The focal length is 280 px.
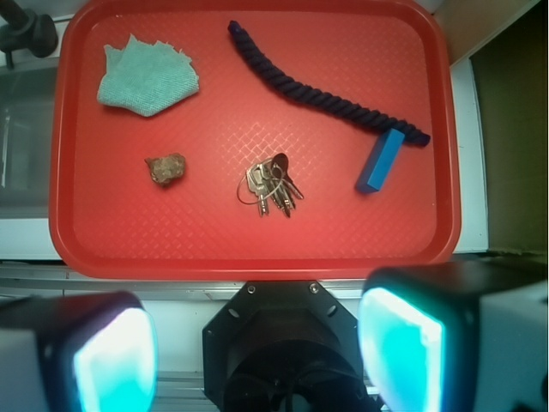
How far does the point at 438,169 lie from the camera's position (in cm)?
28.1

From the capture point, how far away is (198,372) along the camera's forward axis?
0.27 m

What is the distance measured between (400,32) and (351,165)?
0.16 m

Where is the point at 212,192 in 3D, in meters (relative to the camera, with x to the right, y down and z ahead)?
(-0.047, -0.017, 0.278)

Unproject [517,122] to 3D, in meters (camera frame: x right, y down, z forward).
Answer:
(0.252, -0.086, 0.252)

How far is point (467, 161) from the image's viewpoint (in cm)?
29.1

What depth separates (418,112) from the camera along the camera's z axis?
0.29m

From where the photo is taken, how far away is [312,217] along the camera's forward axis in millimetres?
279

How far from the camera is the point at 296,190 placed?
27.8 cm

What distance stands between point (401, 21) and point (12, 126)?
440mm

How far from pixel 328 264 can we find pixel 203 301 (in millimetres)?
125

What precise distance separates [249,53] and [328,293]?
0.797 ft

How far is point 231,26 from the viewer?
0.888ft

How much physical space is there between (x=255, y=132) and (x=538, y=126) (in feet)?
0.87

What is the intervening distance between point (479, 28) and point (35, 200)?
18.44 inches

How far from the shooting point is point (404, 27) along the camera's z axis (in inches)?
11.56

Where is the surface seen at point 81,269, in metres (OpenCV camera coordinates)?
(-0.170, 0.056, 0.259)

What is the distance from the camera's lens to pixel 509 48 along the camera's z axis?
0.802ft
